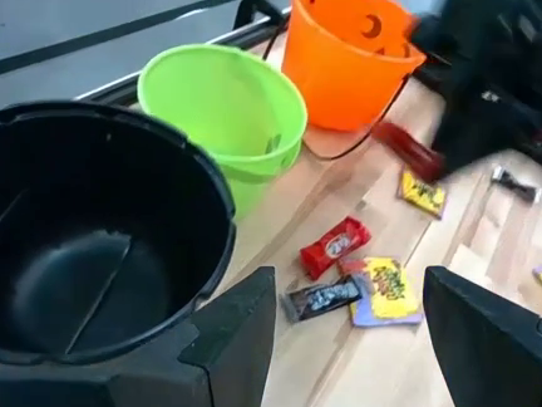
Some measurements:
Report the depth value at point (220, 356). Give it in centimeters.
6.4
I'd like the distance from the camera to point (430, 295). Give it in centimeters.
9.6
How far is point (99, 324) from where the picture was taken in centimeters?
32.3
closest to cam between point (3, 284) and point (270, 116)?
point (3, 284)
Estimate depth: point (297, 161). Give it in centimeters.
50.2
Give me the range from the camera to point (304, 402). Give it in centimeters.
33.5
